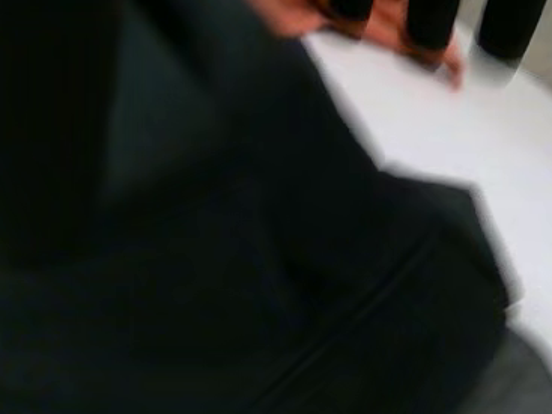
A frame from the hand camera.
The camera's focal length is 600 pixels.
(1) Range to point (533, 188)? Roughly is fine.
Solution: It's about 424 millimetres away.
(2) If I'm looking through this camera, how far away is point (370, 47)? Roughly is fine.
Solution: About 522 millimetres.
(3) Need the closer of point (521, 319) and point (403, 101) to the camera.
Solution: Pretty sure it's point (521, 319).
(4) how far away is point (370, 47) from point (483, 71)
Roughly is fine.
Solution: That's roughly 151 millimetres.
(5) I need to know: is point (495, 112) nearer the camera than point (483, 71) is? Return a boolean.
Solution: true
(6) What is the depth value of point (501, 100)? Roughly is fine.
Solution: The camera is 548 millimetres from point (501, 100).
